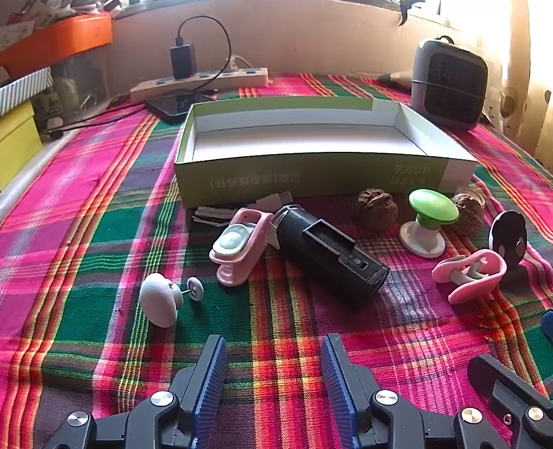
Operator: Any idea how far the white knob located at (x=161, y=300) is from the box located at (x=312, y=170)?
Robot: 0.126 meters
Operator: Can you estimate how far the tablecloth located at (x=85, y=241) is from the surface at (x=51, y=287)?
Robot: 0.043 meters
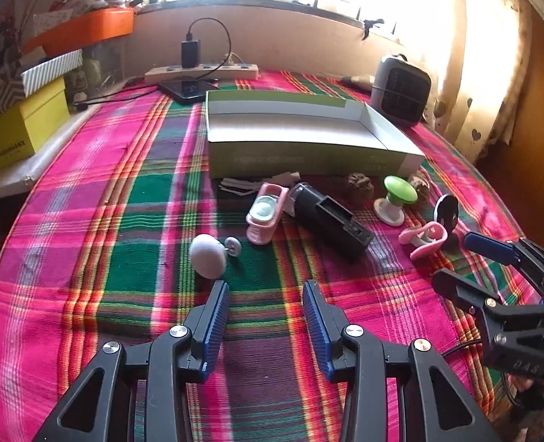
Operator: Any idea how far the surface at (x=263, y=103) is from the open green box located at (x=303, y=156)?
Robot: 0.144 meters
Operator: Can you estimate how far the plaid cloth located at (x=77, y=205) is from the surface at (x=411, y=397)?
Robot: 0.251 meters
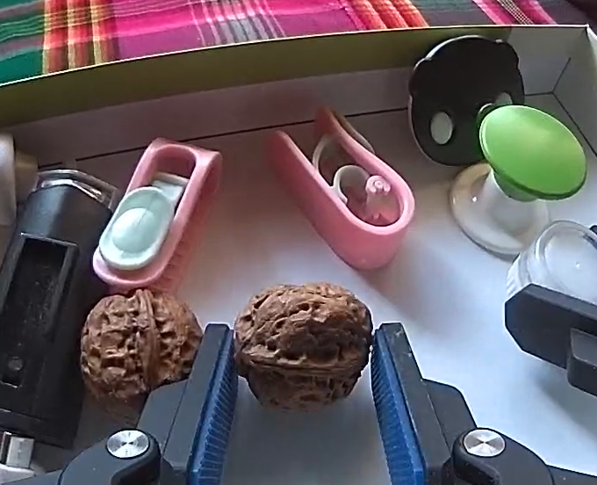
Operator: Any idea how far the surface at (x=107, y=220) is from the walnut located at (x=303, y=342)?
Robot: 0.058 meters
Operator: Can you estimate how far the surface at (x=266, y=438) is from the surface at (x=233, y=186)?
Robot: 0.073 meters
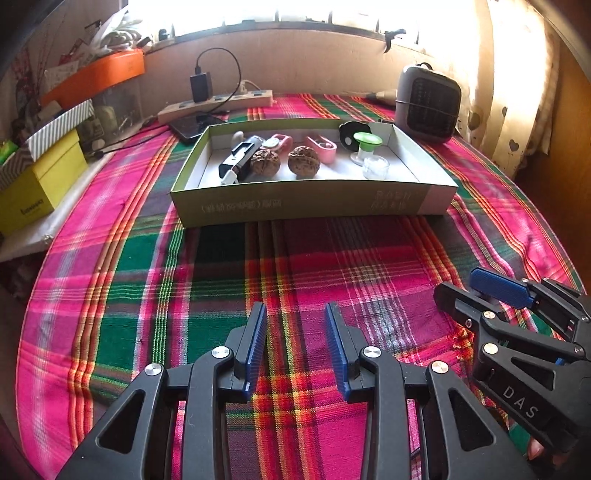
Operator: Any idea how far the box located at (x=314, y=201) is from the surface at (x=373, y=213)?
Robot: 0.053 meters
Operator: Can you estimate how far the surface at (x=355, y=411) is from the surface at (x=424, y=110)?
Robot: 0.404 meters
